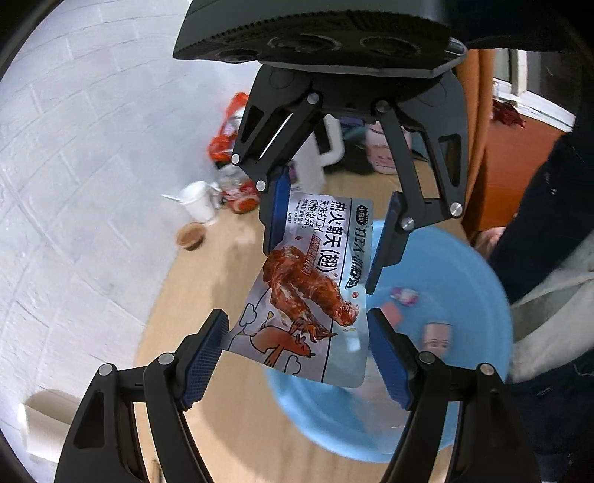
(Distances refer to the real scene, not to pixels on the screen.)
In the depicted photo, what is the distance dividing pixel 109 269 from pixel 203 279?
17.2 centimetres

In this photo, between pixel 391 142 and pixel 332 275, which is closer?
pixel 391 142

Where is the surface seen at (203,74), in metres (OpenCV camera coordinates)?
(-0.278, -0.537, 0.491)

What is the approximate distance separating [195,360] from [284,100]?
0.375 ft

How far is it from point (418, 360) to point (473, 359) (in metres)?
0.176

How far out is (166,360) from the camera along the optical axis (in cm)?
6.5

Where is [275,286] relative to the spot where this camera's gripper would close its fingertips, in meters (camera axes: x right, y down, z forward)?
(-0.011, -0.017, -0.009)

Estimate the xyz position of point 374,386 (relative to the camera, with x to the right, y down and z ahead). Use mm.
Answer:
(83, 141, 202)

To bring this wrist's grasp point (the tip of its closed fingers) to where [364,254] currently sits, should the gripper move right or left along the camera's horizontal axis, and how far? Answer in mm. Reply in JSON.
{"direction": "right", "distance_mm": 41}

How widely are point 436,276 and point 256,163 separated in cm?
24.0

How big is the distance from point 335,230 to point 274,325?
68 mm

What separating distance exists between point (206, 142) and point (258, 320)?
0.595 metres

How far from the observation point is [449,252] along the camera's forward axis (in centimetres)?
22.1

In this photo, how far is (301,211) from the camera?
0.147 metres

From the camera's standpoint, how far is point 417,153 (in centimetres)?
47.3

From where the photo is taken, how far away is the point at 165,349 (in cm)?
29.8

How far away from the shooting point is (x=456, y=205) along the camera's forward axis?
0.266 feet

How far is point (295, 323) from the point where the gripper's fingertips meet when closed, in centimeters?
2.0

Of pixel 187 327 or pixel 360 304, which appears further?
pixel 187 327

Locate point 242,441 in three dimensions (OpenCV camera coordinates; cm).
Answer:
(-6.4, 22.6, 19.8)

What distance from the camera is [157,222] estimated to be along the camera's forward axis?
395mm

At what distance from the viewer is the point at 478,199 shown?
1.830ft

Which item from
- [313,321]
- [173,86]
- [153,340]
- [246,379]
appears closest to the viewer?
[313,321]

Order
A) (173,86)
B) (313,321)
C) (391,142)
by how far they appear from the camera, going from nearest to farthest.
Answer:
1. (391,142)
2. (313,321)
3. (173,86)

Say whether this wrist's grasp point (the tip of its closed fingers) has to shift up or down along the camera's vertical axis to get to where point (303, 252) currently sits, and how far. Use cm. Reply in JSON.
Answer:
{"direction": "up", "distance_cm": 3.5}

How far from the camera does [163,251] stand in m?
0.410

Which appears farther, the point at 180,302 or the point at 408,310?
the point at 180,302
